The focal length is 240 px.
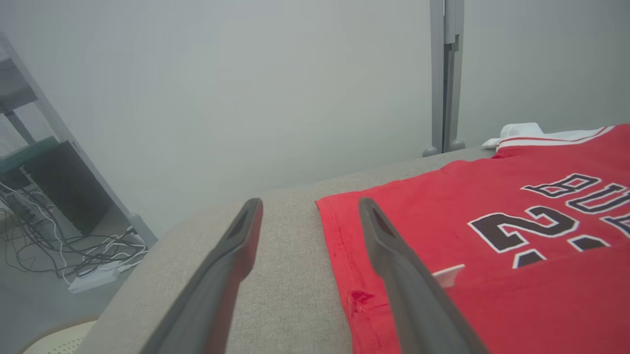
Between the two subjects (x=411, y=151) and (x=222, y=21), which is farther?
(x=411, y=151)

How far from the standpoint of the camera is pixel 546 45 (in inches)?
20.84

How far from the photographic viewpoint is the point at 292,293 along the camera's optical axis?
8.62 inches

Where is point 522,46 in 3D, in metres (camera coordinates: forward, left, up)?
(0.533, -0.480, 0.330)

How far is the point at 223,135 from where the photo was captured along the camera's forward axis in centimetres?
64.0

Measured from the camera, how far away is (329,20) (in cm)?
51.4

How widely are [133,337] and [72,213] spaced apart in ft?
4.698

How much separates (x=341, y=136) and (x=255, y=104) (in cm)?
23.4

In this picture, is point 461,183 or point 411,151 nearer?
point 461,183

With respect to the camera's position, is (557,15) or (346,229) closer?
(346,229)

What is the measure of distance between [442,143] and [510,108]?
182mm

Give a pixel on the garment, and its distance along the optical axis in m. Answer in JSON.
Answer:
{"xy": [491, 236], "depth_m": 0.210}

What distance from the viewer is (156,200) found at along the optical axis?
748mm

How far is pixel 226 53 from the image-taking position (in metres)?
0.543

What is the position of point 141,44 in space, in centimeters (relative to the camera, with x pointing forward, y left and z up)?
(53.0, 39.6, 32.9)

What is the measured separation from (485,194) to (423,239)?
96mm

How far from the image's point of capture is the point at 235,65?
1.823 feet

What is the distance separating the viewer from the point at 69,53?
1.749 feet
